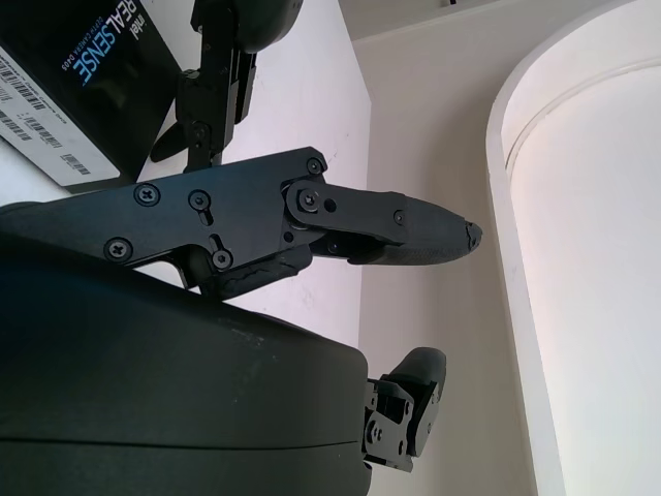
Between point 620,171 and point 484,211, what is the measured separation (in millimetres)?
282

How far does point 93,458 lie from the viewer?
0.163ft

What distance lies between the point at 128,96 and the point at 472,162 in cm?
76.9

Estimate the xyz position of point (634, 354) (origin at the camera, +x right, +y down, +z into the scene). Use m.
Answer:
(0.488, 0.175, 0.663)

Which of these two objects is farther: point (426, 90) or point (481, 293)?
point (426, 90)

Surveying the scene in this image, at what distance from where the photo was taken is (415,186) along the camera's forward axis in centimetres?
86.6

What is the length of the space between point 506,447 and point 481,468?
0.052 m

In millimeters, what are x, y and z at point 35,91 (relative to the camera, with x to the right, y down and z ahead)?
(-121, -63, 161)

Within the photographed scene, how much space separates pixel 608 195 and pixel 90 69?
88.4cm

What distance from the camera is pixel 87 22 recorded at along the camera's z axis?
0.177m

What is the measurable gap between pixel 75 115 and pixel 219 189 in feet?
0.455

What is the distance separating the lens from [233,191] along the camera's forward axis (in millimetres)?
80

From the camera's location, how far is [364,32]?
106.2 cm

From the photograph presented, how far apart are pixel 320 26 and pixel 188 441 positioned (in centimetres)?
65.1

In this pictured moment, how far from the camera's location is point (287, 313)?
0.434 meters

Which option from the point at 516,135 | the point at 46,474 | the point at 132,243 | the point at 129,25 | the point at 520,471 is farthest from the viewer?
the point at 516,135

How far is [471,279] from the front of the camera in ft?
2.501

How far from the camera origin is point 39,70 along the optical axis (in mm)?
159

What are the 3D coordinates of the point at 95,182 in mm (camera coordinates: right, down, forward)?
(-123, -34, 203)

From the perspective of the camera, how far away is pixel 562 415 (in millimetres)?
657

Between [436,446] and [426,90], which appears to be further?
[426,90]

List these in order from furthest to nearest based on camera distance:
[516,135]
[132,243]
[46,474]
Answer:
[516,135], [132,243], [46,474]

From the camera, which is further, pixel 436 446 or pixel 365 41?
pixel 365 41
